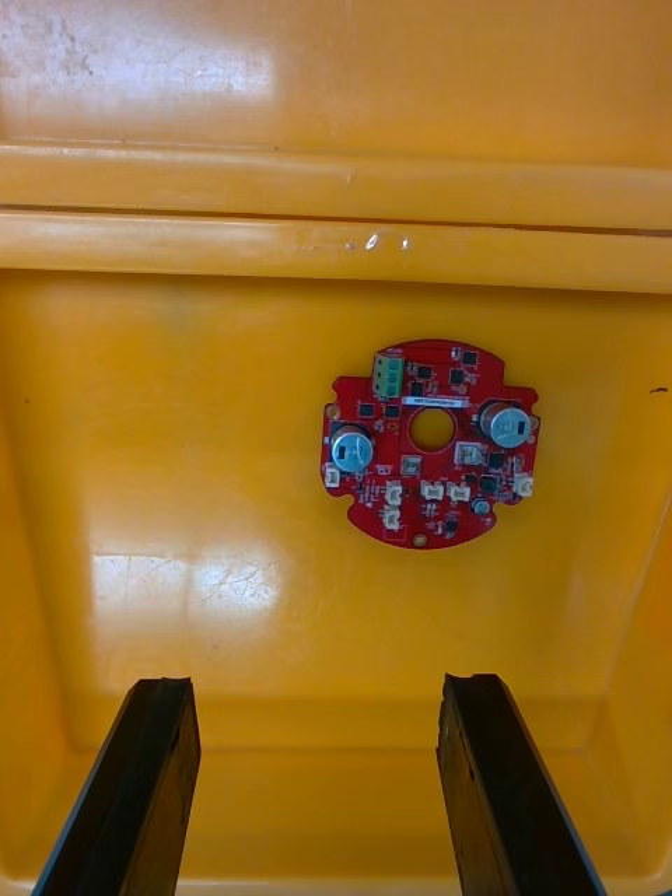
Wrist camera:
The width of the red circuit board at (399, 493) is 9.1 centimetres.
